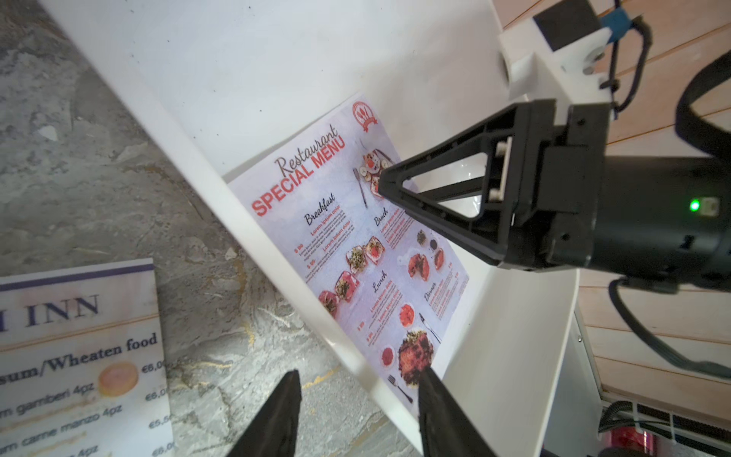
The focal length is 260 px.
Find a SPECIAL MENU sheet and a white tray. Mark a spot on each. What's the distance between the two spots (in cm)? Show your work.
SPECIAL MENU sheet: pixel (384, 273), depth ≈ 20.0 cm
White tray: pixel (224, 73), depth ≈ 14.3 cm
Difference across the image ≈ 14.7 cm
Depth difference = 20.0 - 14.3 = 5.7 cm
Total distance = √(difference across the image² + depth difference²) = √(14.7² + 5.7²) = 15.8 cm
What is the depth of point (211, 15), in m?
0.140
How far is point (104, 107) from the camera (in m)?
0.118
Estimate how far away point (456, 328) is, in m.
0.247
